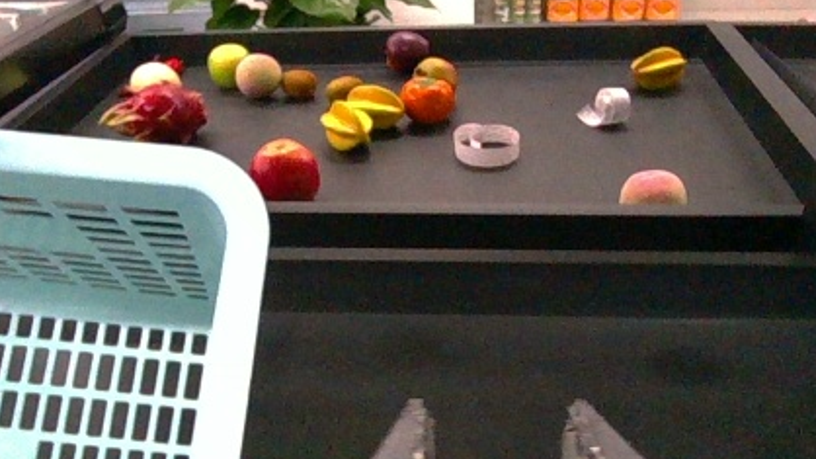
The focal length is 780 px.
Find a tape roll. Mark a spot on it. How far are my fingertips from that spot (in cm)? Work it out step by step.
Where the fingertips would meet: pixel (477, 420), depth: about 10.0 cm
Tape roll: pixel (483, 147), depth: about 112.9 cm
Forward = object depth - fingertip depth = 112.9 - 10.0 = 102.9 cm
Right of the fingertips: about 8.8 cm
Down from the fingertips: about -16.5 cm
Total distance = sqrt(forward^2 + right^2 + down^2) = sqrt(102.9^2 + 8.8^2 + (-16.5)^2) = 104.6 cm
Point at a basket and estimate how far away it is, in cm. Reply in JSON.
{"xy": [28, 313], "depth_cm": 48.9}
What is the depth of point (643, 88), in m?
1.324
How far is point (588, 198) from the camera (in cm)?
102.6
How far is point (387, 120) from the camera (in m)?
1.200
